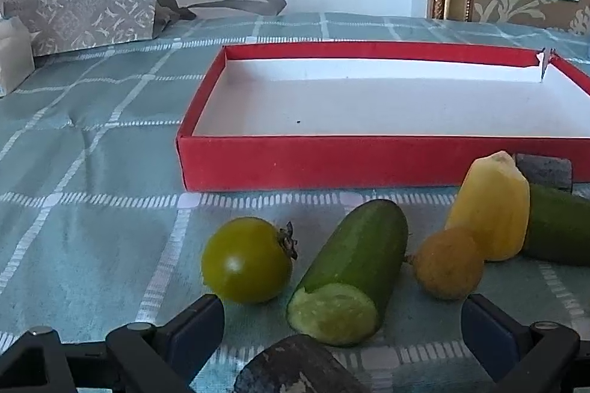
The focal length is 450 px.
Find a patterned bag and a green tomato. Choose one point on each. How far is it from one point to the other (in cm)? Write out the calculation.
Patterned bag: at (82, 0), depth ≈ 45.8 cm
Green tomato: at (246, 261), depth ≈ 16.5 cm
Offset across the image ≈ 39.5 cm
Depth offset = 45.8 - 16.5 = 29.3 cm
Total distance = sqrt(offset across the image^2 + depth offset^2) = sqrt(39.5^2 + 29.3^2) = 49.2 cm
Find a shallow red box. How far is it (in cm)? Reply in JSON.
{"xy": [276, 114], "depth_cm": 32.5}
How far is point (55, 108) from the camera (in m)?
0.34
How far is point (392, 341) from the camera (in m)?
0.17
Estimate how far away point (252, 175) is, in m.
0.24
